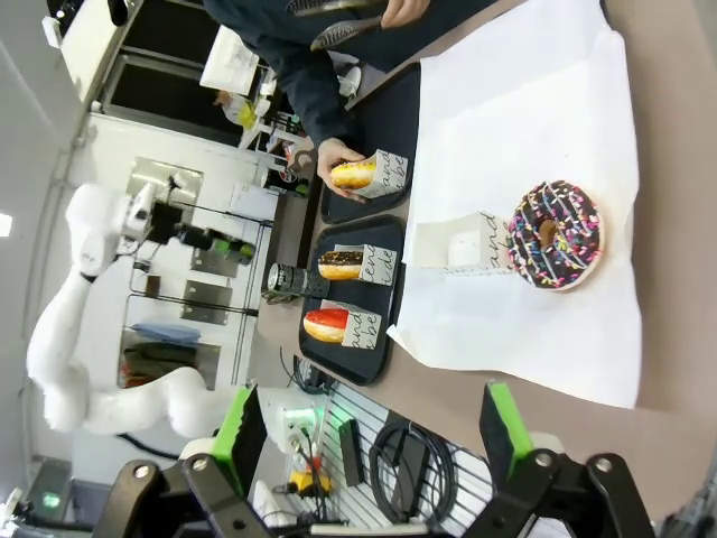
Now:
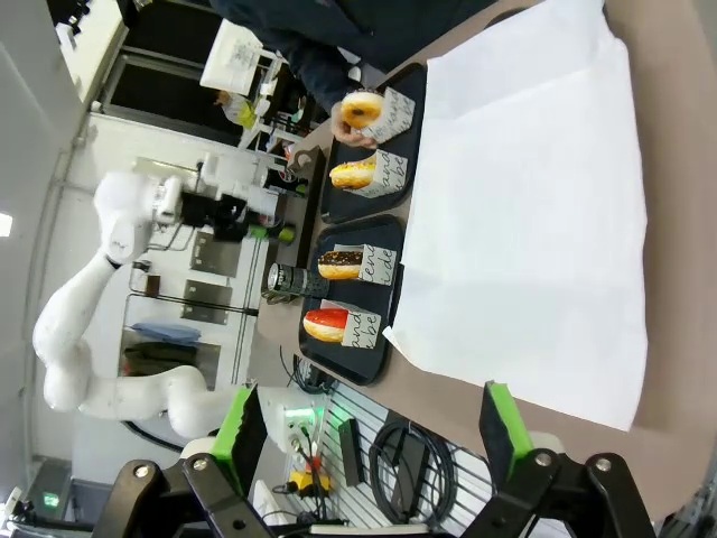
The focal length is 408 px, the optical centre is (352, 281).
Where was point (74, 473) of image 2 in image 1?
[74, 473]
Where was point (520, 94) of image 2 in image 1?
[520, 93]
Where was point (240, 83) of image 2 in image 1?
[240, 83]
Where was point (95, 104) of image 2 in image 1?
[95, 104]
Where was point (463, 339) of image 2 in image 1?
[463, 338]
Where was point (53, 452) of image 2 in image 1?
[53, 452]
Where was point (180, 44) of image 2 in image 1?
[181, 44]
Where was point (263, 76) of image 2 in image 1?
[263, 76]
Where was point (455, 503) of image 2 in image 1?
[455, 504]
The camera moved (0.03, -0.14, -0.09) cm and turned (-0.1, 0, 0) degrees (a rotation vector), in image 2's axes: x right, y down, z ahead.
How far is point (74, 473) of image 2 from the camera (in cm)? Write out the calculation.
Match in image 1: (74, 473)
Lens distortion: too large to triangulate
Depth by eye ≈ 329.7 cm
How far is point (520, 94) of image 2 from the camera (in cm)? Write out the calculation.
Match in image 1: (520, 93)
Lens distortion: too large to triangulate
Depth by eye ≈ 36.7 cm
